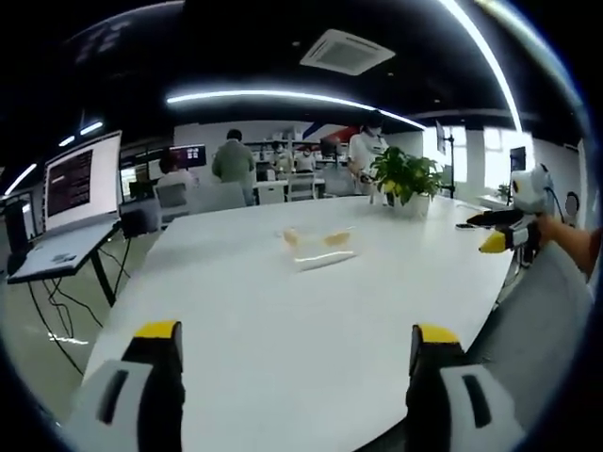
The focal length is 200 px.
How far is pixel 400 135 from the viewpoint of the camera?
18.777ft

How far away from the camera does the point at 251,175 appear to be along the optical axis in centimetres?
259.1

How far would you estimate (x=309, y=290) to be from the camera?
0.35m

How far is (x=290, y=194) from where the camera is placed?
3241 mm

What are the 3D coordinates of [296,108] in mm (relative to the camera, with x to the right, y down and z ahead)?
(-27, -3752, 5107)

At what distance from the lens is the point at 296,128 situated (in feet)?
18.86

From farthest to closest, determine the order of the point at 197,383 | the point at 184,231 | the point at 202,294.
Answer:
the point at 184,231 → the point at 202,294 → the point at 197,383

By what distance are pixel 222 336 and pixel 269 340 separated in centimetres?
6.9

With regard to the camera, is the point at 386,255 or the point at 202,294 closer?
the point at 202,294

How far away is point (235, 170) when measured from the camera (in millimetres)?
2403

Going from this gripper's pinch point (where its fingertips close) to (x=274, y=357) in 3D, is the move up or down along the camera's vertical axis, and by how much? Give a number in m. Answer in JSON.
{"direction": "down", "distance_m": 0.103}

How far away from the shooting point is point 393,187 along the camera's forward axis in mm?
766

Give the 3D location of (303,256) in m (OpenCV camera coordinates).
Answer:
(0.015, 0.051, 0.450)

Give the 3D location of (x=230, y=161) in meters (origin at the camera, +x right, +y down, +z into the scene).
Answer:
(-0.867, -0.940, 2.357)

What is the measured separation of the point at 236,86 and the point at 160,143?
3009mm

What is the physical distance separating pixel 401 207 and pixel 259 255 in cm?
70.4

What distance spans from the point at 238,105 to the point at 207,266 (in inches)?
223.96

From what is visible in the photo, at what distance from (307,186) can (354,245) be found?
2.89 meters

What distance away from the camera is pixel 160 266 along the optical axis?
0.45 metres

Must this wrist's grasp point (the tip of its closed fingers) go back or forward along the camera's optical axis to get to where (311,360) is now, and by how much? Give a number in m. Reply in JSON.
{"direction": "forward", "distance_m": 0.083}

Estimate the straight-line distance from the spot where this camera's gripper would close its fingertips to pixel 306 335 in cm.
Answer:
15.4

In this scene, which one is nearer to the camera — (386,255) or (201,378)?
(201,378)

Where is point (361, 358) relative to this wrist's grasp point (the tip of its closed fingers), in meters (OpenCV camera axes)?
(0.082, 0.103, 0.077)

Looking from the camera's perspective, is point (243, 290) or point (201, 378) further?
point (243, 290)

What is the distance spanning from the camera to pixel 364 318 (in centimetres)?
27.2

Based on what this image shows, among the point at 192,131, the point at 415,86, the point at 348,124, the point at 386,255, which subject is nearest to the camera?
the point at 386,255

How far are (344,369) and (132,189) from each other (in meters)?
5.42
